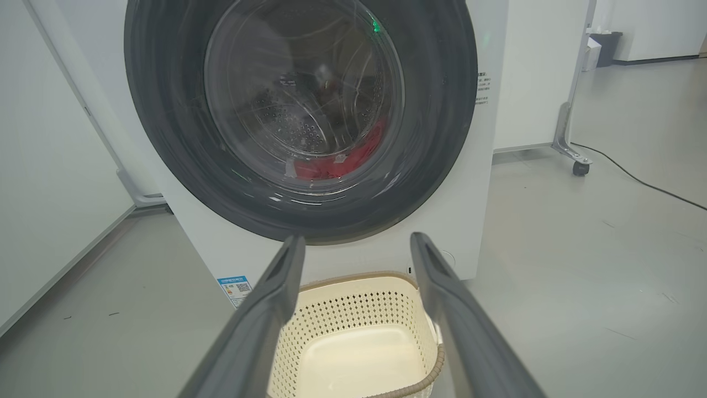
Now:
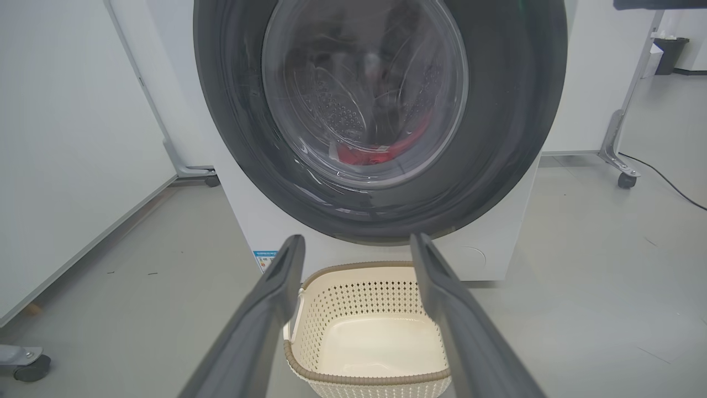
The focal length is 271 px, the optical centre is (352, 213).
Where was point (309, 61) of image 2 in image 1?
[255, 78]
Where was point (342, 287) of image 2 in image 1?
[315, 306]
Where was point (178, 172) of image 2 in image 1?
[135, 202]
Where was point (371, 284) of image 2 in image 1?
[344, 299]
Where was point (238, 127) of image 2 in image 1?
[185, 152]
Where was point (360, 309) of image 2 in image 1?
[336, 326]
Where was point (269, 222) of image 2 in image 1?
[232, 246]
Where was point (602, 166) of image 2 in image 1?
[556, 156]
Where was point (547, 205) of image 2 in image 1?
[510, 200]
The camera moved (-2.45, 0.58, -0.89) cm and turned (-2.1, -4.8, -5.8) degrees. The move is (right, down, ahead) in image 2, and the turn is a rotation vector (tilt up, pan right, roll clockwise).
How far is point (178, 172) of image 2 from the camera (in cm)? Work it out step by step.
Same point in image 1: (135, 202)
Lens distortion: small
Without the rotation = (135, 202) rotated by (2.1, 4.8, 5.8) degrees = (172, 173)
Parallax in x = 172 - 178 = -6 px, too small to triangulate
Depth by eye ~ 129.0 cm
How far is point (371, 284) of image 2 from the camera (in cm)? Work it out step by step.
Same point in image 1: (344, 299)
Lens distortion: small
Without the rotation = (344, 299) rotated by (2.1, 4.8, 5.8) degrees = (359, 288)
Parallax in x = 359 - 371 = -12 px
Pixels from centre = 359 - 352 = 7 px
Depth = (focal length * move right - pixels from centre * move ahead) / parallax = (271 * (-2.45) - 7 * (-0.89)) / (-12) = (-663.95 - (-6.23)) / (-12) = -657.72 / (-12) = 54.8 cm
